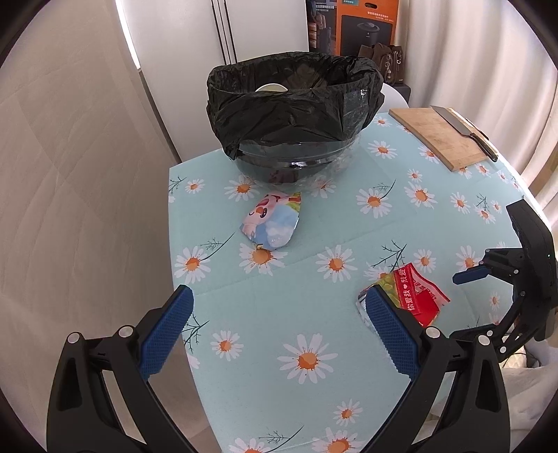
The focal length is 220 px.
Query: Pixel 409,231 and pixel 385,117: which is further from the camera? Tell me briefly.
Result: Pixel 385,117 is further.
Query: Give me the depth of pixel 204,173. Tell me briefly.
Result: The depth is 40.6 centimeters.
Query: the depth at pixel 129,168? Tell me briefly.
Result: Somewhere near 58.5 centimeters.
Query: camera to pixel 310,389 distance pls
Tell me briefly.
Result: The depth is 19.8 centimeters.
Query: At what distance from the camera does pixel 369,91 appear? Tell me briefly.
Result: 21.8 centimeters or so.
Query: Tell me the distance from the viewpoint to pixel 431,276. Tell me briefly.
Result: That's 25.3 centimeters.
